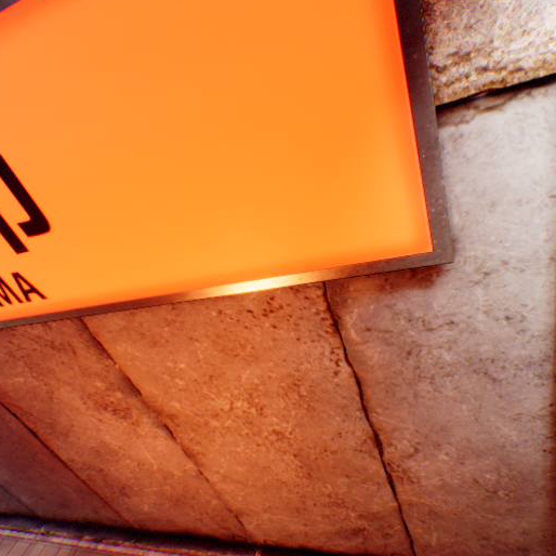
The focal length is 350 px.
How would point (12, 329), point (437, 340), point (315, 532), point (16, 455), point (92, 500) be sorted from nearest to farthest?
point (437, 340)
point (12, 329)
point (315, 532)
point (16, 455)
point (92, 500)

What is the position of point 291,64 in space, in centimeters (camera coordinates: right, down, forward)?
(6, -84, 132)

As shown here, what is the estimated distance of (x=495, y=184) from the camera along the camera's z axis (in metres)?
1.48

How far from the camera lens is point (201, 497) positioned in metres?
4.29

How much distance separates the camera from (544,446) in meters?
2.36

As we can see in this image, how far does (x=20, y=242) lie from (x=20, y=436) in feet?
11.3

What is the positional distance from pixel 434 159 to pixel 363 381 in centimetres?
164

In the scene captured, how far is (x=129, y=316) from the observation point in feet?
8.88

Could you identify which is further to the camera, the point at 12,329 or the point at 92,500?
the point at 92,500

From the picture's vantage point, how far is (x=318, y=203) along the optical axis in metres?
1.63

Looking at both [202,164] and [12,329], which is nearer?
[202,164]

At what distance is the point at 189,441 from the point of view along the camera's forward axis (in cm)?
360

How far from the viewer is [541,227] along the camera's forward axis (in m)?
1.54

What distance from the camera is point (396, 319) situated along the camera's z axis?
2.07 metres

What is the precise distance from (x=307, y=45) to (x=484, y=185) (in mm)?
977

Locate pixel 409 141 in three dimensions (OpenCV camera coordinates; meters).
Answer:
(0.54, -0.56, 1.36)

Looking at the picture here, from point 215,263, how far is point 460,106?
1432 millimetres

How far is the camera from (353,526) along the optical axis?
379cm

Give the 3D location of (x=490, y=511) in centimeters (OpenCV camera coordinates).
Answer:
(185, 202, 296)

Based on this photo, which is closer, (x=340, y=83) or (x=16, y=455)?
(x=340, y=83)

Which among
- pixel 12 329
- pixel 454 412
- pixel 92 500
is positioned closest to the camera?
pixel 454 412

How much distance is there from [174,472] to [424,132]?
4256mm

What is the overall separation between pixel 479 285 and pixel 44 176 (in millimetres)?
2437
